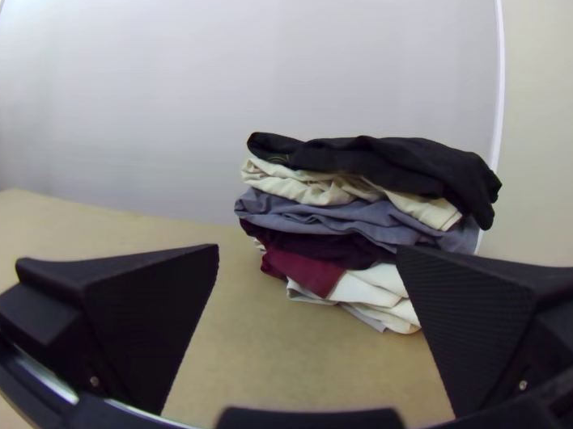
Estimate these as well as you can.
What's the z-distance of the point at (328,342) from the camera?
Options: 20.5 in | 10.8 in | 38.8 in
10.8 in
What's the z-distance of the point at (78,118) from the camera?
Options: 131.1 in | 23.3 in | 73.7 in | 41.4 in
23.3 in
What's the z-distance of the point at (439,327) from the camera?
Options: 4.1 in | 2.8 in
2.8 in
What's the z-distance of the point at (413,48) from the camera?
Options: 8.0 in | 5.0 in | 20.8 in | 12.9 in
20.8 in
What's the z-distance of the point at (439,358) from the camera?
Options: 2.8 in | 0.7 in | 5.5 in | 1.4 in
2.8 in
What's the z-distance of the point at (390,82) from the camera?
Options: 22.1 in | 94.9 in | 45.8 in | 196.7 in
22.1 in
